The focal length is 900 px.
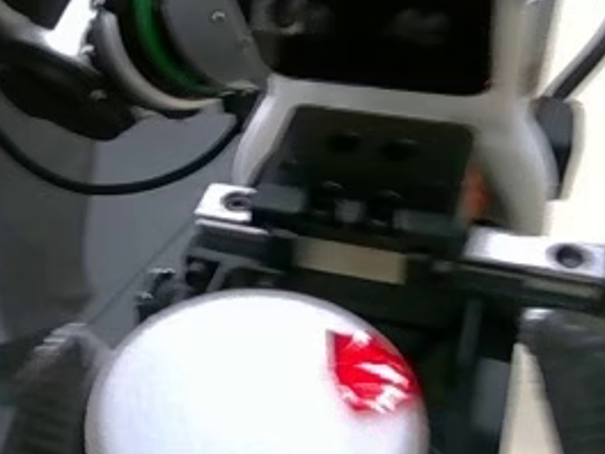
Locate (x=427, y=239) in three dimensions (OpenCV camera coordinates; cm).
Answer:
(2.1, 0.2, 15.5)

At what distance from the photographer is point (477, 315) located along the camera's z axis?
0.498 feet

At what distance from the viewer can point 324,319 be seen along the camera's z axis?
0.102 metres

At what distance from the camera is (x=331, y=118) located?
157 millimetres

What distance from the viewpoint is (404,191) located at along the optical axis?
0.527 feet

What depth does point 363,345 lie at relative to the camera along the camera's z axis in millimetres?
100

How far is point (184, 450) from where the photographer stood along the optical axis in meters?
0.089

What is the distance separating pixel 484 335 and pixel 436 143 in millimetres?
34

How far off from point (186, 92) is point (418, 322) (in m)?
0.208

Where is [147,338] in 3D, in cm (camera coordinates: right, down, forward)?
(-1.7, 1.2, 9.8)

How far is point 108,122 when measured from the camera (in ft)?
1.217

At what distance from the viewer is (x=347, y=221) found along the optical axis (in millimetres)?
160

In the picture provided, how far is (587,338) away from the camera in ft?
0.306

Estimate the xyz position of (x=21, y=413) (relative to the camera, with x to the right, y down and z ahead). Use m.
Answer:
(-0.028, 0.018, 0.086)
